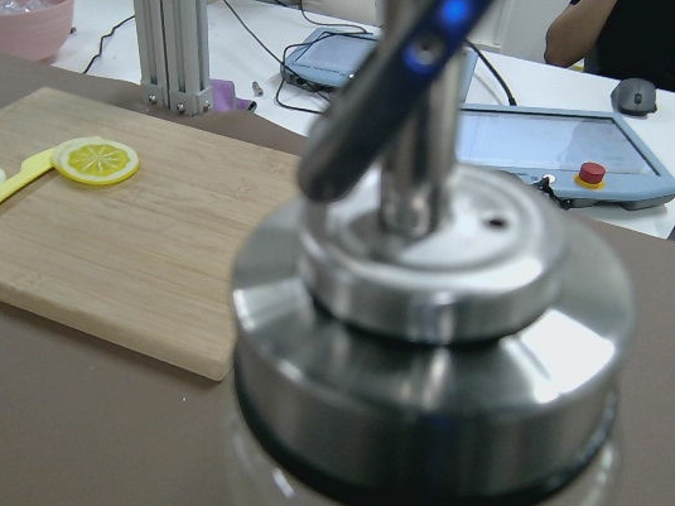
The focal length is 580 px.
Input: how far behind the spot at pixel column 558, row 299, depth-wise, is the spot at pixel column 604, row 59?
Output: 116.9 cm
